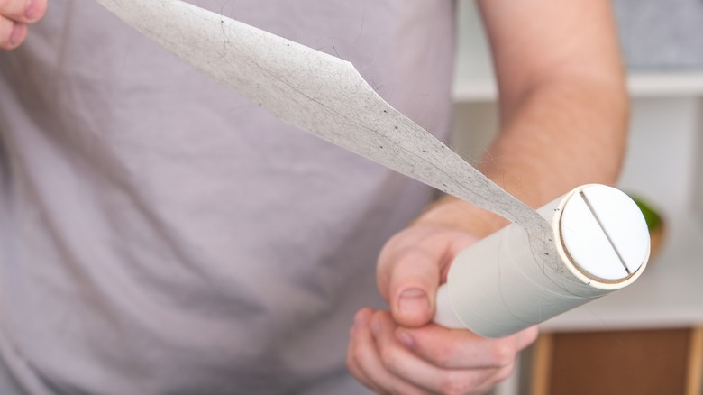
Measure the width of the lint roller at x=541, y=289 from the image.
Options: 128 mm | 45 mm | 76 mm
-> 45 mm
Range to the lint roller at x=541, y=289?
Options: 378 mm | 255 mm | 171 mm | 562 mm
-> 562 mm
